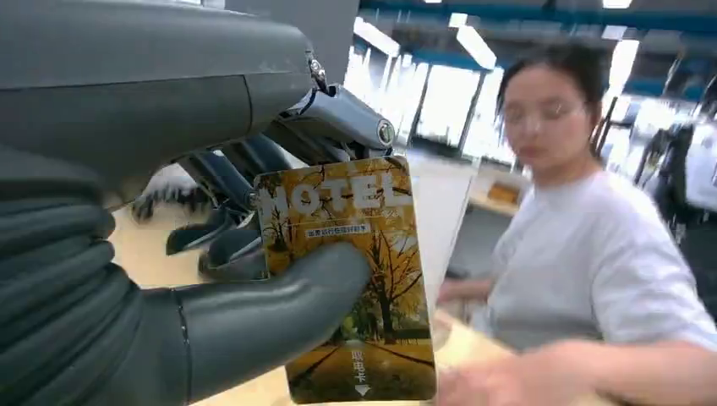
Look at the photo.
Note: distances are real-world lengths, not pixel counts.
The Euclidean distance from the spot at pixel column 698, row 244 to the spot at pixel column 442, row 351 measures 1.575 m.
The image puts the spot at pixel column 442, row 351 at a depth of 0.488 m.
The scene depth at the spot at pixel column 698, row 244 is 1.449 m.
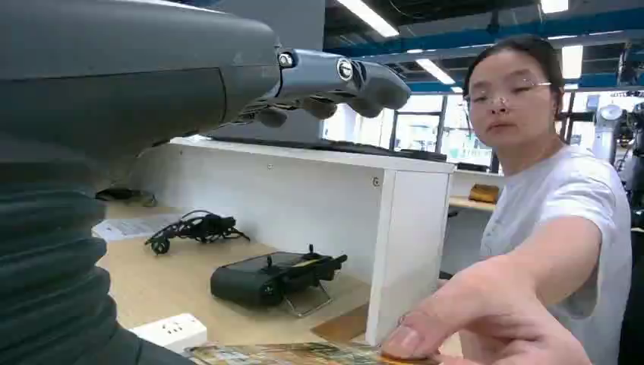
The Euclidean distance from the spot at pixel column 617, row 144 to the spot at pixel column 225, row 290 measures 1.797 m.
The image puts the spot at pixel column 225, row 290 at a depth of 0.461 m.
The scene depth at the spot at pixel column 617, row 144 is 1.455 m.
